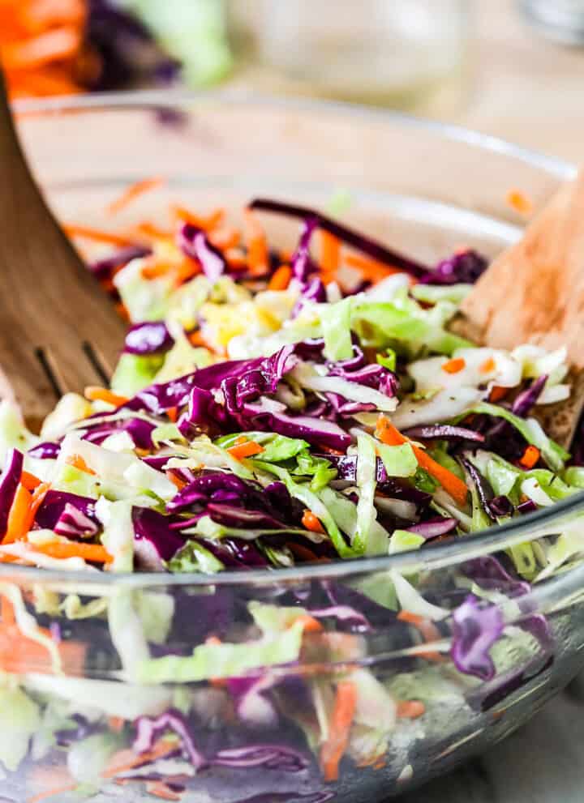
The camera is separated from the shredded carrot at pixel <338, 730> by 60.2 cm.
The z-distance from the camera to pixel <160, 634> is 57.3 cm.
The distance of the shredded carrot at pixel <338, 730> from pixel <362, 496> is about 10.5 cm.
Pixel <256, 541> and pixel <160, 634> sit about 8.1 cm from each other.
In camera coordinates, pixel <362, 496> has a depth of 66.7 cm.
The estimated depth of pixel <256, 541> from the camera is 64.3 cm.
